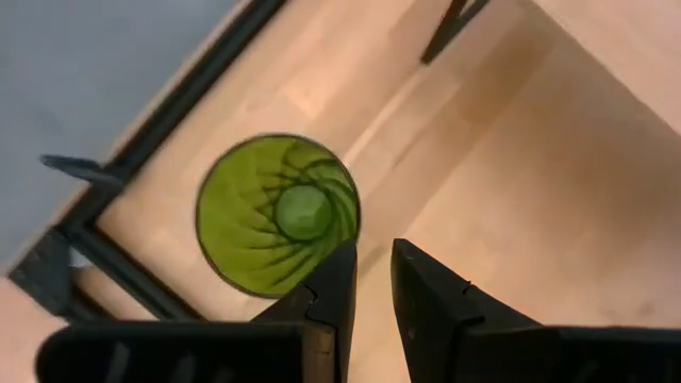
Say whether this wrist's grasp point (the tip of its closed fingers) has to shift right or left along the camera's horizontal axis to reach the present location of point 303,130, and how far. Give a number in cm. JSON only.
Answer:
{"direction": "left", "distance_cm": 4.9}

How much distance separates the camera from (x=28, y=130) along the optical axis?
1.119 feet

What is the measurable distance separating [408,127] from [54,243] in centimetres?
35.1

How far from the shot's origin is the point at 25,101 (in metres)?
0.343

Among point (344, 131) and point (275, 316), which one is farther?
point (344, 131)

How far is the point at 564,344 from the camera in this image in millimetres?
36

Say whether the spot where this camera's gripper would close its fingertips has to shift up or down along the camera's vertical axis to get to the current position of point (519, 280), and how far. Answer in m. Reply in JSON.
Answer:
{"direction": "down", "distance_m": 0.065}

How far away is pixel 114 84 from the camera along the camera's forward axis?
344mm

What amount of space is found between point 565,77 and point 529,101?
4.6 centimetres

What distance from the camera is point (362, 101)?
1.131 ft

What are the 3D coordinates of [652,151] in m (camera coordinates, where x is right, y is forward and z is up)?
(0.314, 0.345, 0.044)

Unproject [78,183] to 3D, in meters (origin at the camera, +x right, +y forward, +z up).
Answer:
(-0.262, 0.337, 0.011)

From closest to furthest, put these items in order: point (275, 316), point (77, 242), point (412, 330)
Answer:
point (275, 316), point (412, 330), point (77, 242)

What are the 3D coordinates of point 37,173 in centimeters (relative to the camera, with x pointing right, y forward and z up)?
(-30.3, 33.8, 2.1)

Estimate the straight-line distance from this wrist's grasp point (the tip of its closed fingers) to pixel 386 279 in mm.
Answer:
235

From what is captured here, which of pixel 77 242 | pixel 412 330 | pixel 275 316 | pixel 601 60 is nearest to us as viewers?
pixel 275 316

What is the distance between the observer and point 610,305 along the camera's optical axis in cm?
33.8

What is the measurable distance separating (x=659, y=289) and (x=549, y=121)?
0.653 ft

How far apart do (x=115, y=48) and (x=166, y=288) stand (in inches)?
9.75

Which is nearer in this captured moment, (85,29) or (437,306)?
(437,306)

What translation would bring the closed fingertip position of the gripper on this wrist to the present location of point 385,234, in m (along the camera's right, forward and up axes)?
(0.031, 0.228, -0.020)

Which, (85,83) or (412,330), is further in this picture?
(85,83)

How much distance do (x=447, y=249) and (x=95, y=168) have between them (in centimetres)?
34.6

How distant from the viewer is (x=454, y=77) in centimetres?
34.7

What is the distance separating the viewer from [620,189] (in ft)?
1.127

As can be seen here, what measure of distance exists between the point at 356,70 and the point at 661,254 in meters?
0.356

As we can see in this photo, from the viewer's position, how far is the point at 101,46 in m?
0.346
